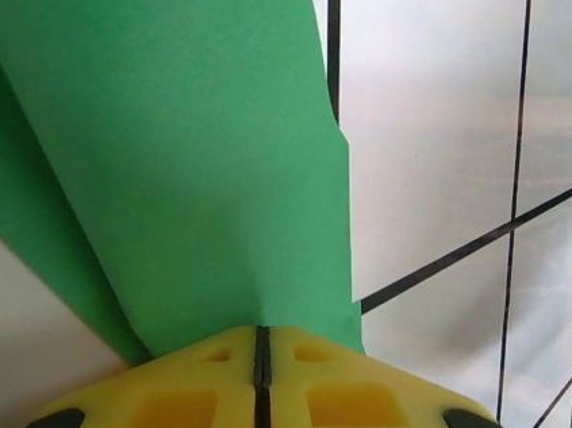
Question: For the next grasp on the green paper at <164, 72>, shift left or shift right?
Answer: left

